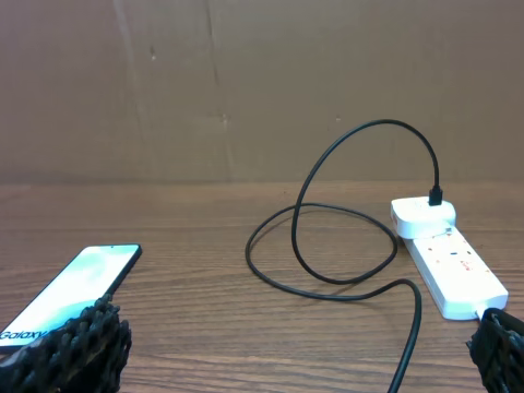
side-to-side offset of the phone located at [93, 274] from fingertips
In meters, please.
left: 0.245 meters

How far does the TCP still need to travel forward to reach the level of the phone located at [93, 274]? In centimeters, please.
25.4 centimeters

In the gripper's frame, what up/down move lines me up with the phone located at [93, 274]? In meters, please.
down: 0.178 meters

